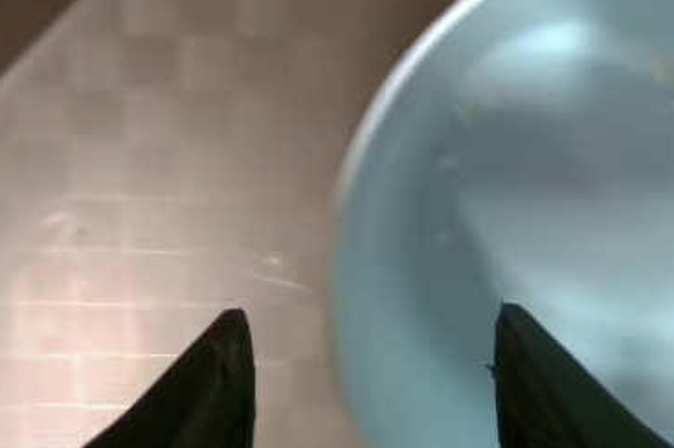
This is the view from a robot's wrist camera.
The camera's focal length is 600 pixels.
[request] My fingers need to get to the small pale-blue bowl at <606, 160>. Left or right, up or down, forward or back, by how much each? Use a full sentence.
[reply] To bring the fingertips to the small pale-blue bowl at <606, 160>, the gripper must move 5.1 centimeters to the right, 1.0 centimeters up and 5.0 centimeters forward.
